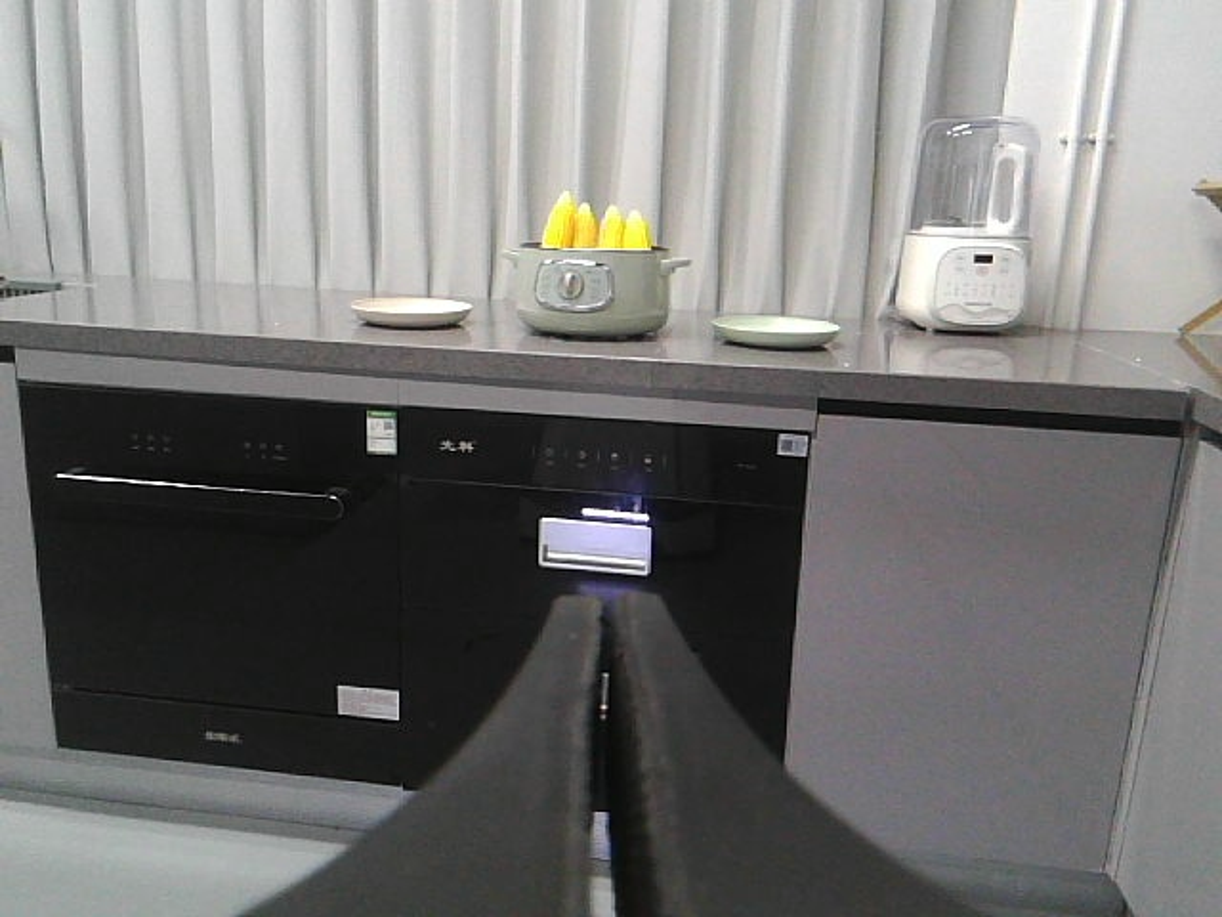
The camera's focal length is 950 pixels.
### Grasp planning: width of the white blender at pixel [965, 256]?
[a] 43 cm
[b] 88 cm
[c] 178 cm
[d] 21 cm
d

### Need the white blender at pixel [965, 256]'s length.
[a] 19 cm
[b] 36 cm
b

